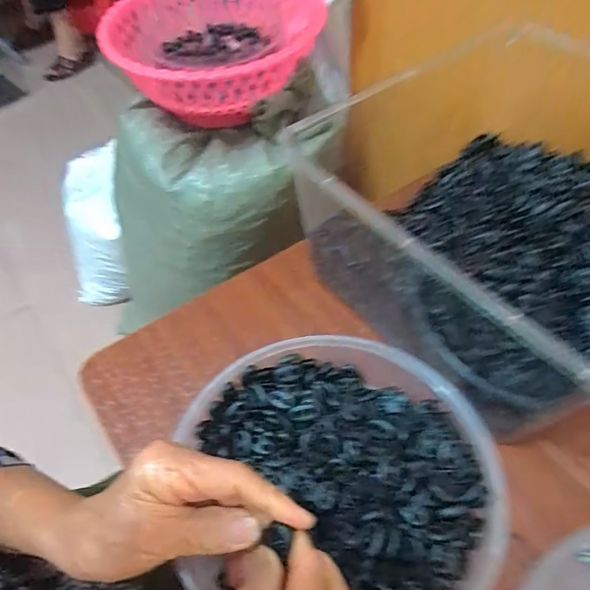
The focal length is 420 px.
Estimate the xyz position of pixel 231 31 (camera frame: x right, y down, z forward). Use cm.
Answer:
(-10.0, -39.1, 72.3)

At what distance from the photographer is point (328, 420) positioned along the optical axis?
0.31m

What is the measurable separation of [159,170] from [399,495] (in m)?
0.55

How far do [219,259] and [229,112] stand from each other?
20.5cm

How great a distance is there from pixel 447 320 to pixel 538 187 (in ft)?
0.72

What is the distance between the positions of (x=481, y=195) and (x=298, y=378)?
0.28 m

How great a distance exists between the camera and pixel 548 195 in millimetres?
438

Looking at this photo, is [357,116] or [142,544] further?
[357,116]

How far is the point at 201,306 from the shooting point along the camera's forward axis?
42.6 centimetres

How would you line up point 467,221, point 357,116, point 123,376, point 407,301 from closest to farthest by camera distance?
point 407,301, point 123,376, point 467,221, point 357,116

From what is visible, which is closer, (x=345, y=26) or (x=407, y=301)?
(x=407, y=301)

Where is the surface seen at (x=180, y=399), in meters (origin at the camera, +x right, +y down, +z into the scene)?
(-0.103, 0.095, 0.364)

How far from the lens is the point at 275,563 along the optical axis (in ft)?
0.63

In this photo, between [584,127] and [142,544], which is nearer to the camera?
[142,544]

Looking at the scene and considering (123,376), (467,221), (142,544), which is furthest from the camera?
(467,221)

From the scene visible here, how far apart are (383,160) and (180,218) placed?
32.0 cm

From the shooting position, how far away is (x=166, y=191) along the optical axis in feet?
2.09

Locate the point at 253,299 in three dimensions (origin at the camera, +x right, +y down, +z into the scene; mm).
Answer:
(-43, 8, 427)

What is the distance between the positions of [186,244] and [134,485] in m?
0.51

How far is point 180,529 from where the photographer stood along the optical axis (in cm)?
19.2

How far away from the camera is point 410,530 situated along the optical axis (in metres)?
0.25

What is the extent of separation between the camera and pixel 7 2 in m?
1.89

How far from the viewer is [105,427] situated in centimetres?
34.4
